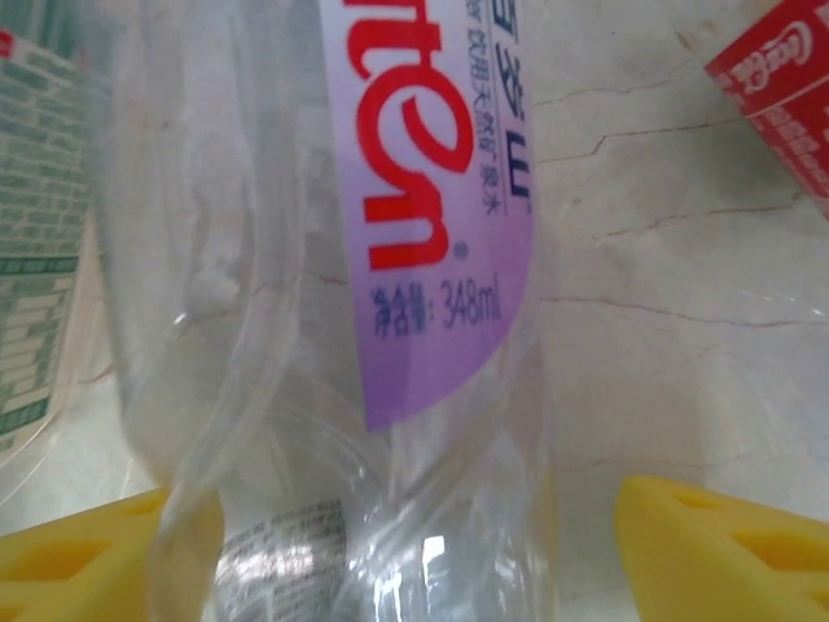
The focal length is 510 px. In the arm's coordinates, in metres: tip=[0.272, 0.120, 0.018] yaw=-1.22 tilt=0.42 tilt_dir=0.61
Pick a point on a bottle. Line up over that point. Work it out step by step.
Bottle: at (312, 165)
Where the gripper would land: (416, 504)
Error right in the image ≈ -0.016 m
Error up in the image ≈ 0.061 m
Image right, in the arm's axes = (cos(yaw), sin(yaw)) = (cos(-1.22), sin(-1.22)) = (0.344, -0.939)
Image up, in the arm's axes = (-sin(yaw), cos(yaw)) = (0.939, 0.344)
Move = error right × image right + error up × image up = -0.016 × (0.344, -0.939) + 0.061 × (0.939, 0.344) = (0.052, 0.036) m
Target = tip + move = (0.272, 0.120) + (0.052, 0.036) = (0.324, 0.156) m
Distance to move = √(0.052² + 0.036²) = 0.063 m
Already lined up (within 0.02 m)? 0.063 ≥ 0.02, so no
